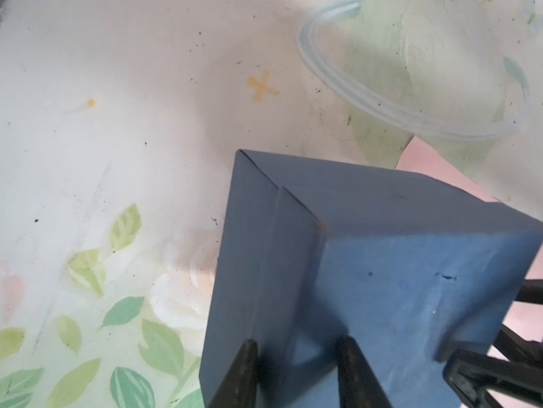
range to the surface at (365, 399):
7 cm
the surface at (19, 113) camera range:
19 cm
farther from lens, the surface at (519, 399) or the surface at (366, 133):
the surface at (366, 133)
estimated 3D distance, the surface at (426, 117) to the surface at (491, 78):
10 cm
